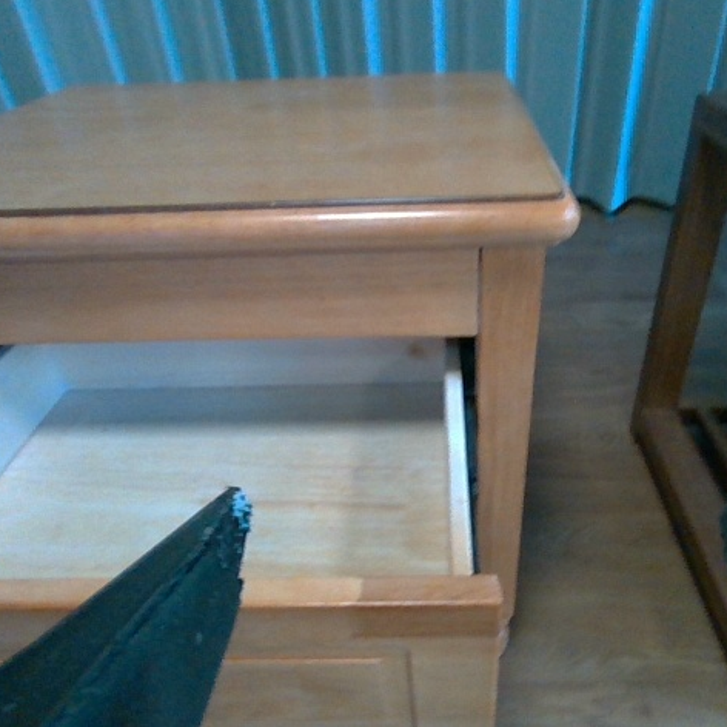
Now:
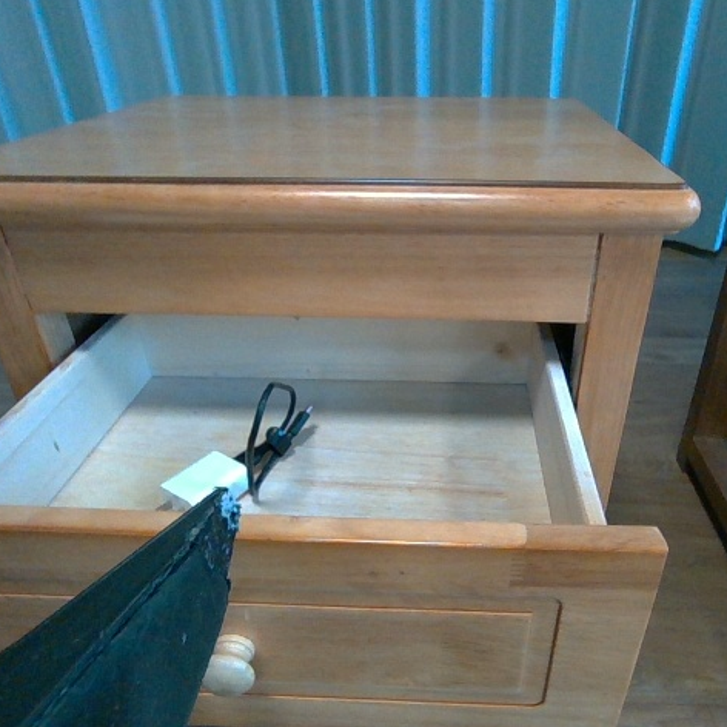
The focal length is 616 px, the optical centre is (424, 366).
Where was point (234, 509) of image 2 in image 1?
on the gripper
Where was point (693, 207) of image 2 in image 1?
[571, 218]
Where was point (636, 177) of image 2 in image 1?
[513, 187]
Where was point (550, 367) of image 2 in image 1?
[448, 378]
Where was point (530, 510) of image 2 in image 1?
[429, 523]
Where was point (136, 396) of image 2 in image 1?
[47, 414]
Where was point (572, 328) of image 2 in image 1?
[471, 335]
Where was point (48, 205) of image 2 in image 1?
out of view
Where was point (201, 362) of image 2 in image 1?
[113, 375]
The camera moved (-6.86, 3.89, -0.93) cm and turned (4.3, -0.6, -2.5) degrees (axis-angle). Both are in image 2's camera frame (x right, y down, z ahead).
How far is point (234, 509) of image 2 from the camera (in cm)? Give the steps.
In image 1: it moves with the camera, so can't triangulate
Depth by eye ≈ 10.0 cm
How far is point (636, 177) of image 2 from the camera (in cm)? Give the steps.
In image 1: (513, 187)
Lens distortion: small
Corrected for the turn = (513, 187) rotated by (-4.3, 0.6, 2.5) degrees = (524, 240)
Parallax in x = 524 − 636 = -112 px
Pixels from centre = 524 − 424 = 100 px
Depth = (focal length × move right − pixels from centre × move ahead) / parallax = (616 × (-6.86) − 100 × (-0.93)) / (-112) = (-4225.76 − (-93)) / (-112) = -4132.76 / (-112) = 36.9 cm
